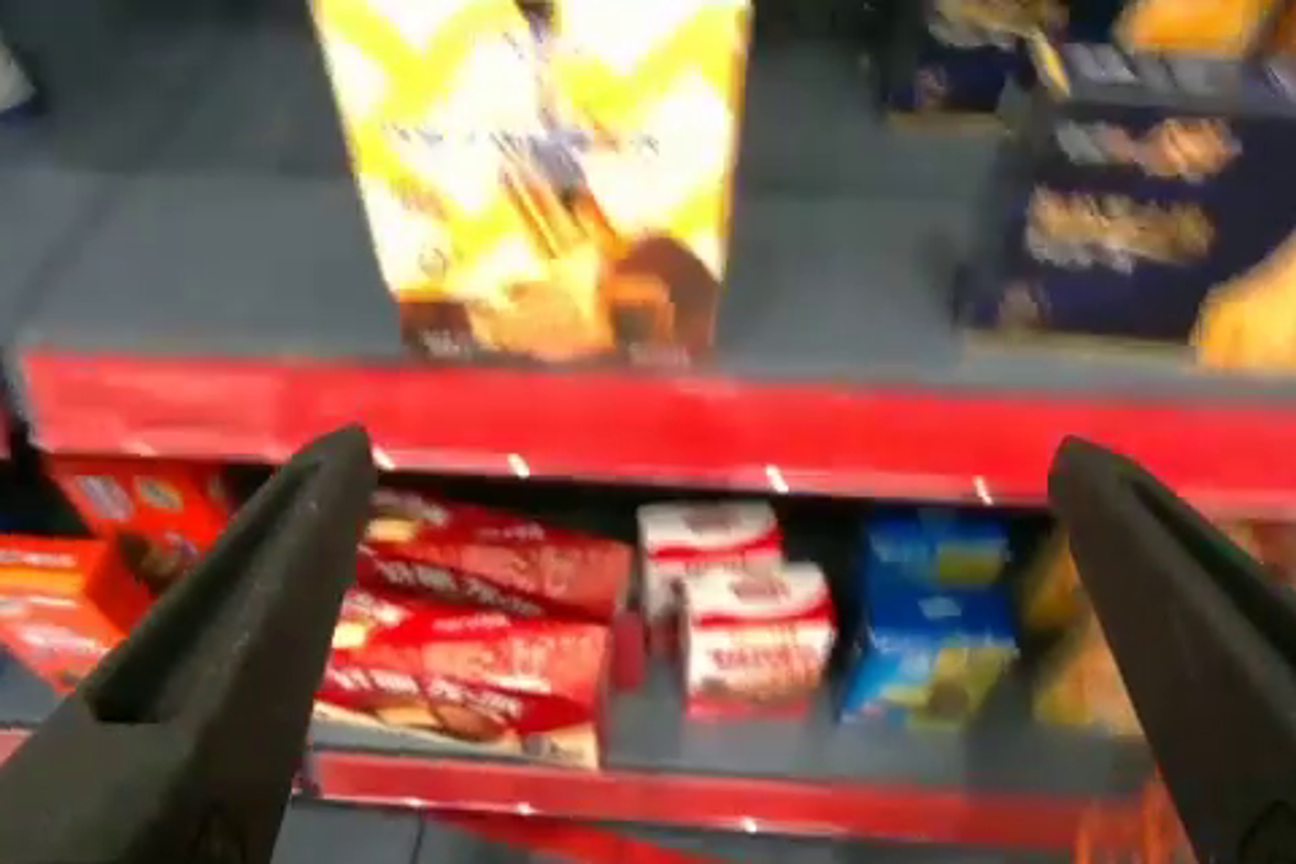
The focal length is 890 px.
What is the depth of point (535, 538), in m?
0.627
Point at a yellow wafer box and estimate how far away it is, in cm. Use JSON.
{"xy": [530, 176], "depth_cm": 26.3}
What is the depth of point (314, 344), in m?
0.334
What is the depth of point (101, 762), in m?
0.070
